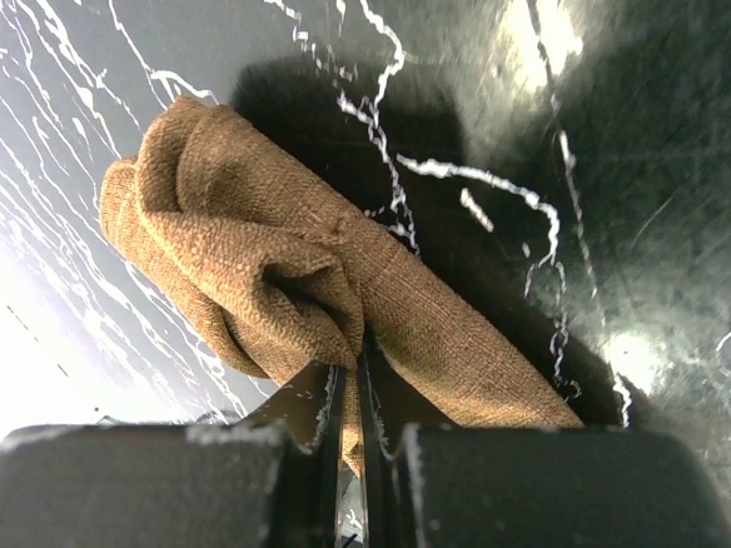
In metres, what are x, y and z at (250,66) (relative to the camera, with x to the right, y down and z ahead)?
(-0.029, -0.053, 0.125)

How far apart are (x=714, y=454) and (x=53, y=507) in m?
0.135

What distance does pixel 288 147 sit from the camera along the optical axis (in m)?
0.134

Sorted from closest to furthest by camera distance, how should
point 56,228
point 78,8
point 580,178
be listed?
point 580,178 < point 78,8 < point 56,228

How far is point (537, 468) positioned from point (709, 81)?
73 millimetres

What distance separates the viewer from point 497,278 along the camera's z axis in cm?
12.0

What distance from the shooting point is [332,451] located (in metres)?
0.077

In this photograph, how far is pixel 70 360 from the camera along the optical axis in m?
0.489

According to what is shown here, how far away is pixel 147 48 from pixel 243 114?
3.8 cm

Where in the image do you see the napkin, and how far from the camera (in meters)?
[264, 262], 0.108 meters

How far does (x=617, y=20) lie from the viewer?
0.077 metres

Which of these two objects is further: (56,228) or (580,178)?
(56,228)

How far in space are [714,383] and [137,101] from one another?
0.591 feet

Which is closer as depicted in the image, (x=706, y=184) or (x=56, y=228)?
(x=706, y=184)

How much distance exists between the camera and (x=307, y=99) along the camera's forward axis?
4.75 inches

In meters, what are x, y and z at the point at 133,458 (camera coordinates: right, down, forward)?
(-0.015, 0.012, 0.032)

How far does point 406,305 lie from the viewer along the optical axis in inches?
4.77

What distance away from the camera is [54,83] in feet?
0.606
